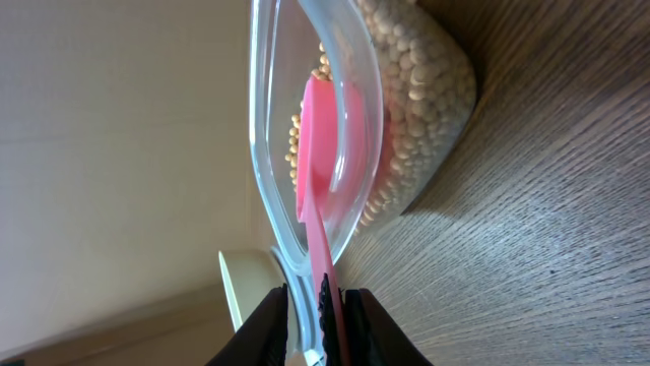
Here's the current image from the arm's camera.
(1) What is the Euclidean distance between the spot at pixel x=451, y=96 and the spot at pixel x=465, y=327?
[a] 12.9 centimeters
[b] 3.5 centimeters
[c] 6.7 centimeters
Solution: [a]
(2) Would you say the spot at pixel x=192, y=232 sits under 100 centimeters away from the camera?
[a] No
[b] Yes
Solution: [b]
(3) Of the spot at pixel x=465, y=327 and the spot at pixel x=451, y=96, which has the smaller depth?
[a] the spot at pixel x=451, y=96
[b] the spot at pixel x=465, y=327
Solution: [a]
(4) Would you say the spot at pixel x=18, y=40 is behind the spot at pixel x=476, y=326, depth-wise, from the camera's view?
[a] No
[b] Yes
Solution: [b]
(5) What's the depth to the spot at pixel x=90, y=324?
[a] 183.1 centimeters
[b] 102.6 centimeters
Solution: [b]
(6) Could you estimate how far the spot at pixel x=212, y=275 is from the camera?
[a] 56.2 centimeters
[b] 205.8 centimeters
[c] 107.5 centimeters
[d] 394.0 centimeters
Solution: [c]
